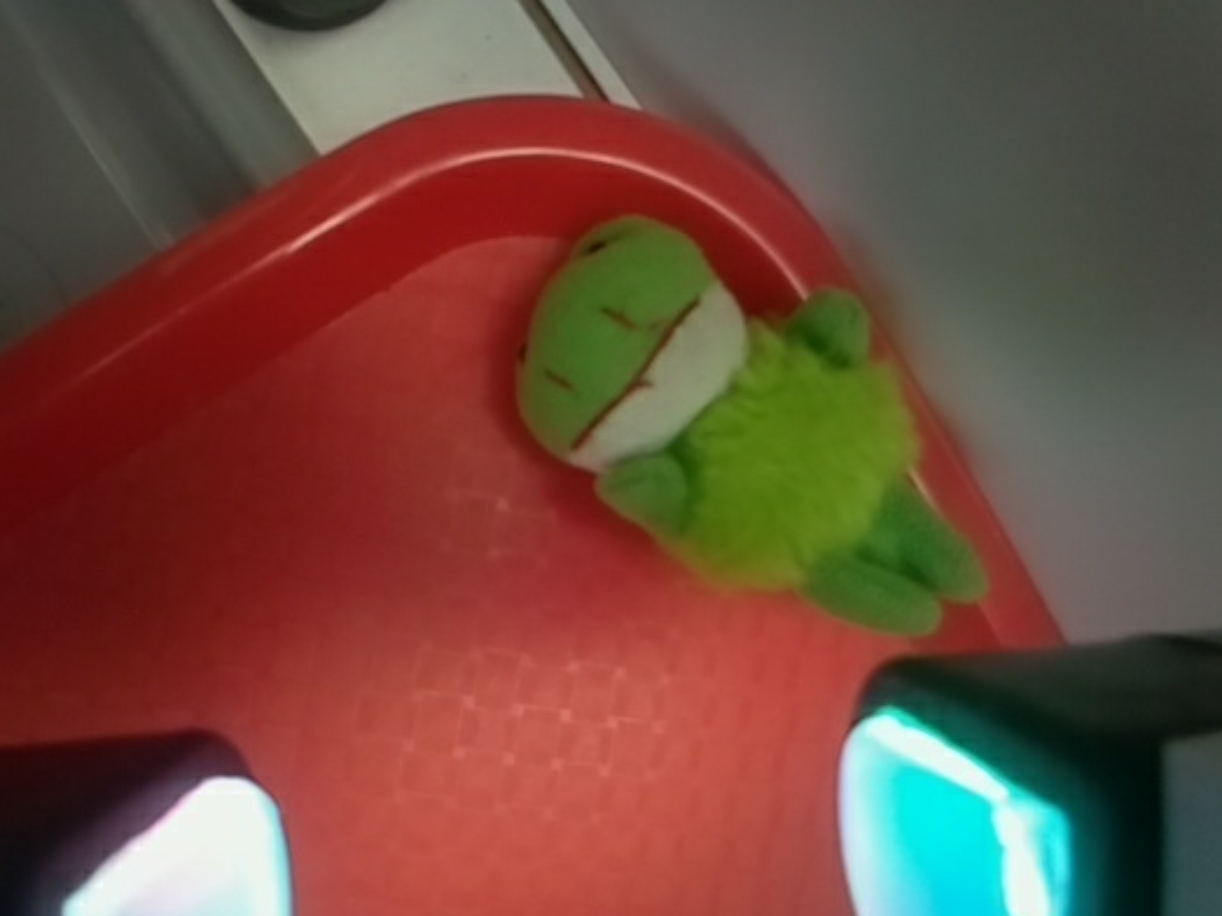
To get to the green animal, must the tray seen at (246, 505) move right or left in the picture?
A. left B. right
B.
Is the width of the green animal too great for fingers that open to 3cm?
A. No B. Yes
B.
